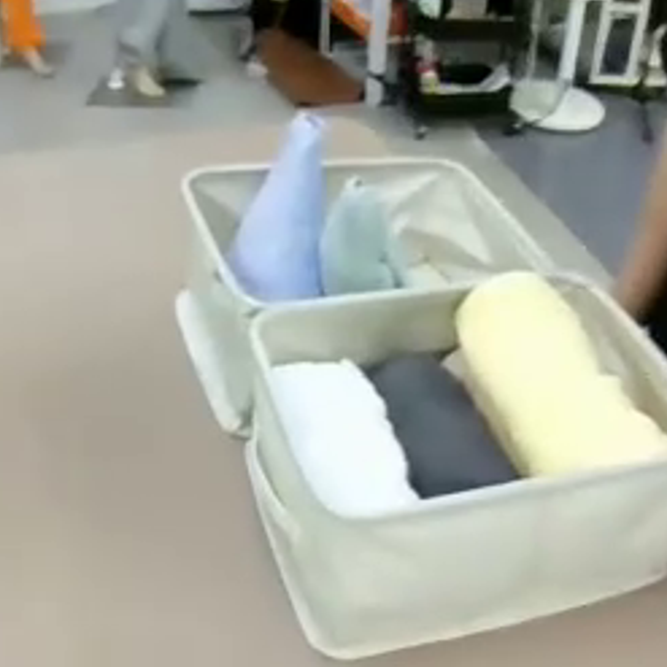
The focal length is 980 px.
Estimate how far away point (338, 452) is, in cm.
64.3
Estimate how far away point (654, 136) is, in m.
3.32
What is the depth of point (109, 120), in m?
3.30
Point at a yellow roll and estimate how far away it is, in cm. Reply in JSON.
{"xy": [560, 417], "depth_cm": 63.6}
